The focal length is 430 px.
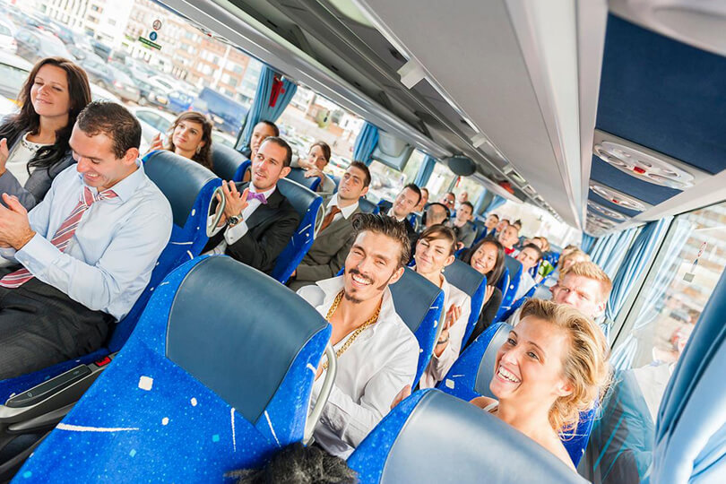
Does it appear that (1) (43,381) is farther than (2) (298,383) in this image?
Yes

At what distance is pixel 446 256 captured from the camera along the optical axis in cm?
315

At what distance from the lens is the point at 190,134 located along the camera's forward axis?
3.87m

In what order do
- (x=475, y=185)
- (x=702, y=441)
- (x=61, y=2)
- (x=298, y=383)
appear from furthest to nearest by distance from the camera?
1. (x=475, y=185)
2. (x=61, y=2)
3. (x=702, y=441)
4. (x=298, y=383)

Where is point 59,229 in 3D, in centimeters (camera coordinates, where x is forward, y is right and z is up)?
(200, -142, 6)

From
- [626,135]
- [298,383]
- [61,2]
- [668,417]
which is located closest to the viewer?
[298,383]

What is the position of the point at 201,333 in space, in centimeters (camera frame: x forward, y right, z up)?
(125, -47, -27)

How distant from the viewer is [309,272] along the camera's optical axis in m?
3.81

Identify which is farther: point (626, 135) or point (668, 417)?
point (626, 135)

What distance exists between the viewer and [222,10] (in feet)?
8.59

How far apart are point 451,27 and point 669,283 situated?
471cm

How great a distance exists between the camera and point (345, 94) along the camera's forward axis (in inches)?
173

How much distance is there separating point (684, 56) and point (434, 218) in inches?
190

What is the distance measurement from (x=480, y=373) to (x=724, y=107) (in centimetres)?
135

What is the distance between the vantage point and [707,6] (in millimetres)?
850

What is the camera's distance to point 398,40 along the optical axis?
179cm

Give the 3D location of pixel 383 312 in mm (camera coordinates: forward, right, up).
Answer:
(2088, 98, -343)

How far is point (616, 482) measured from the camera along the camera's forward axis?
2.93 meters

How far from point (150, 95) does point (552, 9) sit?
4463mm

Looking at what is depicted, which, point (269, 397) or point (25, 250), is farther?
point (25, 250)

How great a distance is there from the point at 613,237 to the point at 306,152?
8600mm

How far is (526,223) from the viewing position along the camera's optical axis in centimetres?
1606

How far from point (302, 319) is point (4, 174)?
2311mm
